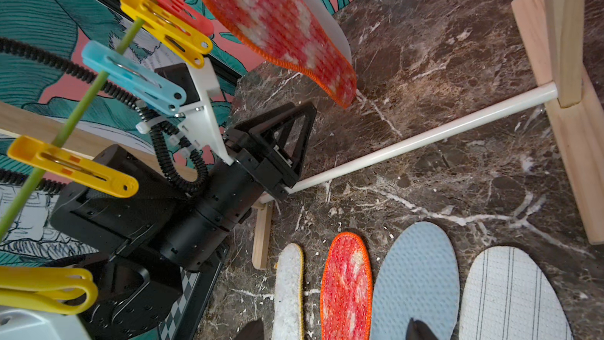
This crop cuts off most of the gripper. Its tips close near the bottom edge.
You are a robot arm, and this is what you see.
Question: how far is the hanging red-orange insole in front of gripper along the direction its pointing
Give it in centimetres. Reply in plain English.
Answer: That'd be 22.9 centimetres.

Question: Relative to the hand, does the hanging red-orange insole fall on the left or right? Reply in plain English.
Answer: I'd say left.

Question: Looking through the wrist camera, do I go up or down to face the hanging red-orange insole head-on? Reply in plain English.
Answer: Looks like up.

